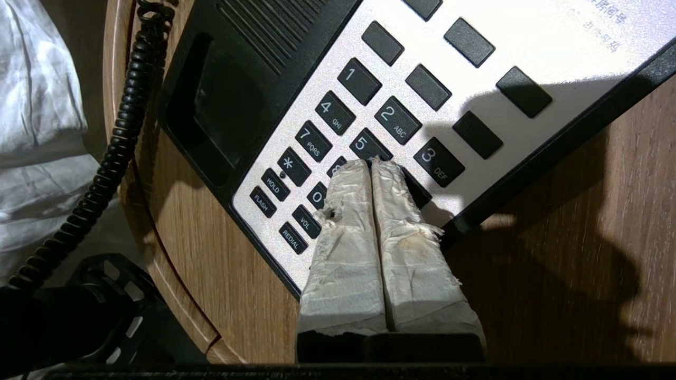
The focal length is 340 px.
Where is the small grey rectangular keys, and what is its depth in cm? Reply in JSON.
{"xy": [338, 114], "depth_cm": 13.6}
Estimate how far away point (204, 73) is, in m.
0.182
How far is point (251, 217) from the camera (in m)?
0.177
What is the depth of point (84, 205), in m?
0.236
